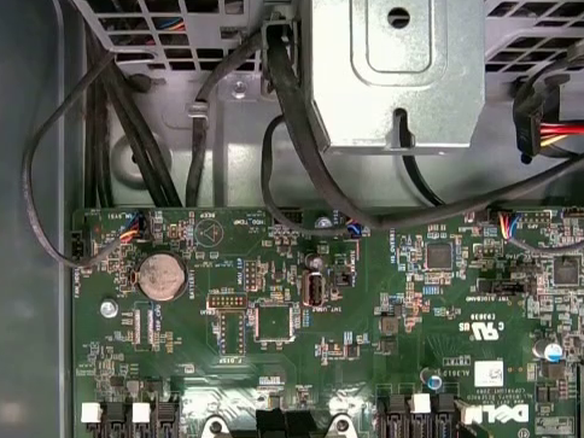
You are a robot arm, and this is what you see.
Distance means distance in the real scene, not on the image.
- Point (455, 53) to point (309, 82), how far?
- Point (455, 53) and point (309, 82) sit about 4.1 centimetres from each other.
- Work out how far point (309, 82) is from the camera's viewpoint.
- In camera coordinates, point (309, 82) has a depth of 13.6 centimetres.
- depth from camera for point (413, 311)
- The estimated depth of point (413, 311) from the camera is 21.5 centimetres.
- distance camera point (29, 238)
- The depth at point (29, 238) is 16.9 centimetres.
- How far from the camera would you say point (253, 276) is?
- Point (253, 276) has a depth from the camera of 20.9 centimetres.
